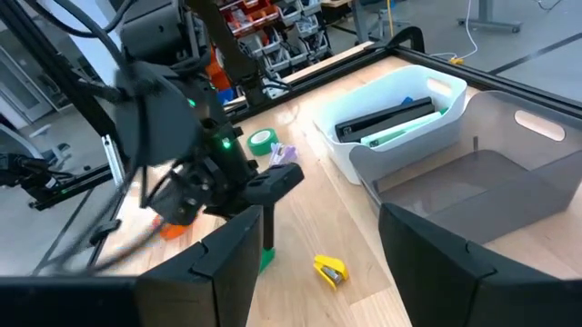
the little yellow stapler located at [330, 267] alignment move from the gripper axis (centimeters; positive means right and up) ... 3.0, -15.6
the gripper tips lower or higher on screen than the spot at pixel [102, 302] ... higher
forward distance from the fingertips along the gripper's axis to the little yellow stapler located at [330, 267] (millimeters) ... 159
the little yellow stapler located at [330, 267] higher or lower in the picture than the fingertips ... lower
